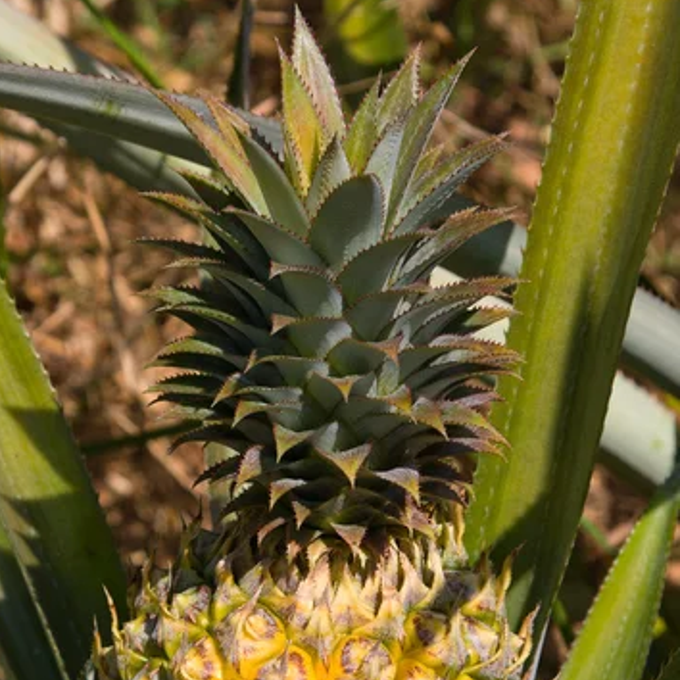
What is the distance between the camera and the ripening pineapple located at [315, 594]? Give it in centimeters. 57.2cm
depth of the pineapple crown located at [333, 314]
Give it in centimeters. 55.8cm
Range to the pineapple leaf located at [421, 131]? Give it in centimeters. 56.6cm
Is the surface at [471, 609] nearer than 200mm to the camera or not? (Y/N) N
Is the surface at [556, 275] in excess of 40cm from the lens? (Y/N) Y
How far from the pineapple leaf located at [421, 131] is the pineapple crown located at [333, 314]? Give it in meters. 0.057m
